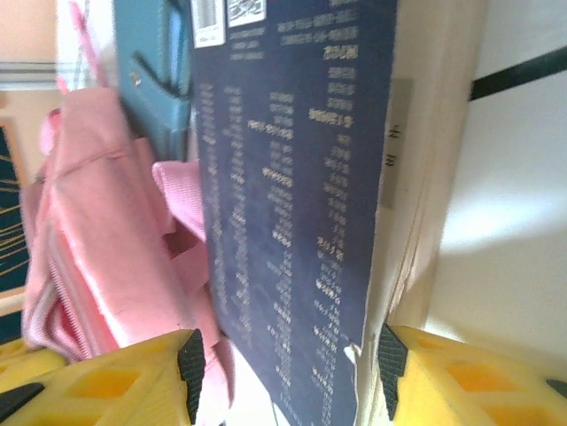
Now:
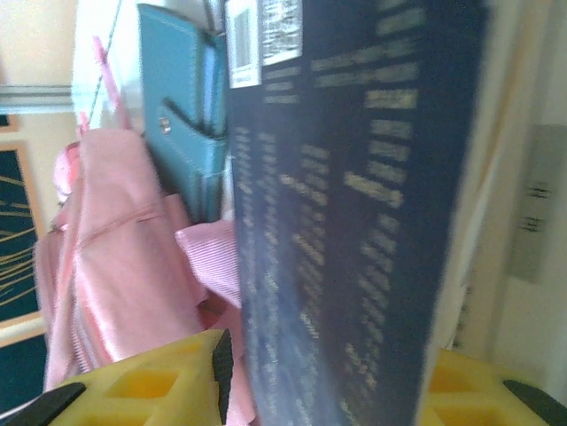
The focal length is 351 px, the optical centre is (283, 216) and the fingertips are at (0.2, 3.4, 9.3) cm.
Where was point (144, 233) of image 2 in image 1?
[113, 169]
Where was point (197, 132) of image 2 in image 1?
[164, 90]
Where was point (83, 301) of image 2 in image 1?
[57, 224]
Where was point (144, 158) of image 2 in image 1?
[116, 106]
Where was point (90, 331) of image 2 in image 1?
[63, 250]
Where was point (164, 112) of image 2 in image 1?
[135, 66]
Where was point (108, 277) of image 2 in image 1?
[79, 204]
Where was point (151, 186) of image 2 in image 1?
[121, 130]
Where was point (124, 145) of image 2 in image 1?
[98, 96]
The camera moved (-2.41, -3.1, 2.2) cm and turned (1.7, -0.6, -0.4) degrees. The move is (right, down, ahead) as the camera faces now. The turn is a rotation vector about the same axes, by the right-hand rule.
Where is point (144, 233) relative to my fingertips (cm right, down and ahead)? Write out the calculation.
Same point in image 1: (113, 169)
Lens distortion: small
Without the rotation = (113, 169) rotated by (-1.7, 0.6, 0.4) degrees = (118, 179)
Parallax in y = 179 - 233 = -54 px
Pixels from centre = 179 - 216 = -37 px
Depth = (focal length * move down - pixels from centre * move ahead) / parallax = (351 * (-3.1) - (-37) * 2.2) / (-54) = (-1088.1 - (-81.4)) / (-54) = -1006.7 / (-54) = 18.6 cm
Right of the camera = (x - centre x) * depth / focal length = (144 - 283) * 18.6 / 351 = -7.4 cm
Down from the camera = (y - centre y) * depth / focal length = (233 - 216) * 18.6 / 351 = 0.9 cm
Offset = (right, down, depth) - fingertips = (-7.4, 0.9, 18.6) - (0.2, 3.4, 9.3) = (-7.6, -2.5, 9.3) cm
Would the fingertips close on that exact spot? no
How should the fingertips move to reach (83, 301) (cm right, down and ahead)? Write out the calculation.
Same point in image 1: (57, 224)
Lens distortion: small
Without the rotation = (57, 224) rotated by (-1.7, 0.6, 0.4) degrees = (62, 233)
Parallax in y = 233 - 301 = -68 px
Pixels from centre = 233 - 216 = 17 px
Depth = (focal length * move down - pixels from centre * move ahead) / parallax = (351 * (-3.1) - 17 * 2.2) / (-68) = (-1088.1 - 37.4) / (-68) = -1125.5 / (-68) = 16.6 cm
Right of the camera = (x - centre x) * depth / focal length = (83 - 283) * 16.6 / 351 = -9.5 cm
Down from the camera = (y - centre y) * depth / focal length = (301 - 216) * 16.6 / 351 = 4.0 cm
Offset = (right, down, depth) - fingertips = (-9.5, 4.0, 16.6) - (0.2, 3.4, 9.3) = (-9.7, 0.6, 7.3) cm
Would the fingertips close on that exact spot? no
